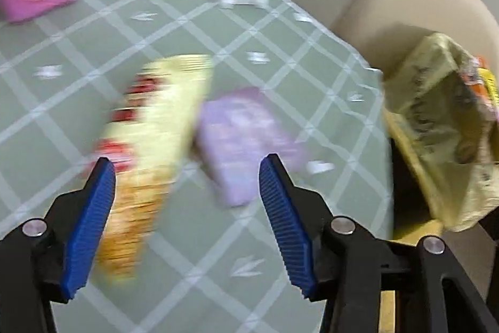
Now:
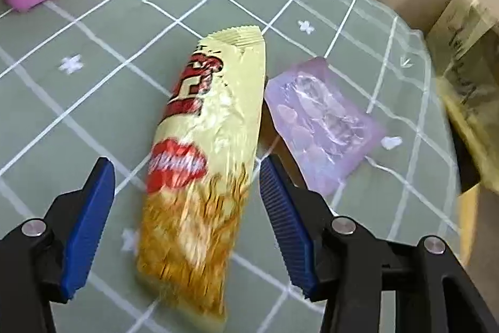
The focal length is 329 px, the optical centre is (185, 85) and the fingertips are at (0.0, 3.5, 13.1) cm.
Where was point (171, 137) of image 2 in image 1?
[112, 138]
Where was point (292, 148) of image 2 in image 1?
[220, 160]
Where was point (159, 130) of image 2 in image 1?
[104, 131]
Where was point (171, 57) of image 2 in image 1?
[131, 74]
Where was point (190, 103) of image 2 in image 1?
[133, 113]
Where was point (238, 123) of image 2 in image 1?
[168, 133]
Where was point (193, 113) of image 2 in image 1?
[134, 121]
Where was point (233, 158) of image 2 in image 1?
[159, 160]
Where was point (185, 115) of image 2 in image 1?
[128, 122]
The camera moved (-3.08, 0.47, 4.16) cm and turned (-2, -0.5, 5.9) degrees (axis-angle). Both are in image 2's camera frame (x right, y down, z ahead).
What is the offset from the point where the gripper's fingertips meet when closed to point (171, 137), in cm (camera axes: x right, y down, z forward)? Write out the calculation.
Match in image 1: (112, 138)
Lens distortion: small
With the camera's turn undone = (112, 138) rotated by (2, 0.5, -5.9) degrees = (121, 133)
Parallax in x = 121 - 171 = -50 px
Pixels from centre = 121 - 185 = -64 px
Depth = (focal length * move right - pixels from centre * move ahead) / parallax = (329 * (-3.08) - (-64) * 4.16) / (-50) = (-1013.32 - (-266.24)) / (-50) = -747.08 / (-50) = 14.9 cm
Right of the camera = (x - centre x) * depth / focal length = (171 - 185) * 14.9 / 329 = -0.6 cm
Down from the camera = (y - centre y) * depth / focal length = (137 - 85) * 14.9 / 329 = 2.4 cm
Offset = (right, down, depth) - fingertips = (-0.6, 2.4, 14.9) - (0.0, 3.5, 13.1) = (-0.6, -1.1, 1.8) cm
Between the fingers? no
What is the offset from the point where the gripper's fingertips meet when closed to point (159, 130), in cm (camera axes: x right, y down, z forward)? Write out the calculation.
Match in image 1: (104, 131)
Lens distortion: small
With the camera's turn undone = (104, 131) rotated by (2, 0.5, -5.9) degrees = (112, 127)
Parallax in x = 112 - 159 = -47 px
Pixels from centre = 112 - 185 = -73 px
Depth = (focal length * move right - pixels from centre * move ahead) / parallax = (329 * (-3.08) - (-73) * 4.16) / (-47) = (-1013.32 - (-303.68)) / (-47) = -709.64 / (-47) = 15.1 cm
Right of the camera = (x - centre x) * depth / focal length = (159 - 185) * 15.1 / 329 = -1.2 cm
Down from the camera = (y - centre y) * depth / focal length = (130 - 85) * 15.1 / 329 = 2.1 cm
Offset = (right, down, depth) - fingertips = (-1.2, 2.1, 15.1) - (0.0, 3.5, 13.1) = (-1.2, -1.4, 2.0) cm
Between the fingers? no
